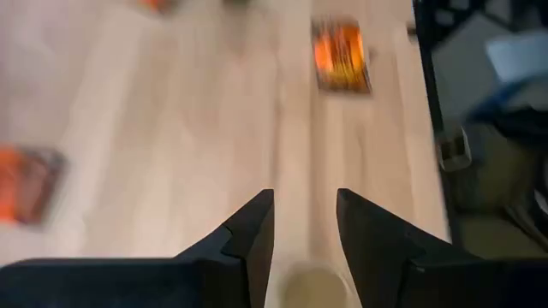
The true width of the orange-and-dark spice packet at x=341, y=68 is 0.074 metres.
